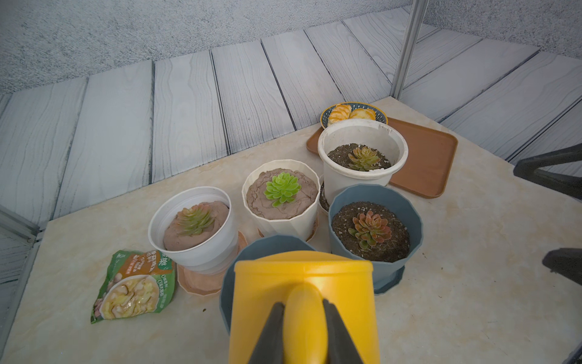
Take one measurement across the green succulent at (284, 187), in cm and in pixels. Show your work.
Physical span: about 5.8 cm
Opposite edges: (266, 196), (297, 182)
Span in pixels = sqrt((297 - 266)^2 + (196 - 182)^2) = 34 px
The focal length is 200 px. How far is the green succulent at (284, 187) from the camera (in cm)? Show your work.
Distance = focal length * physical span / span in pixels = 200 * 5.8 / 34 = 34.1 cm
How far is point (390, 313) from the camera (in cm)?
33.9
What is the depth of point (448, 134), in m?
0.601
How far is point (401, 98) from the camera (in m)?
0.799
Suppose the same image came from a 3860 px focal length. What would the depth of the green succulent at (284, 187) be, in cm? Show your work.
Distance = focal length * physical span / span in pixels = 3860 * 5.8 / 34 = 658.5 cm
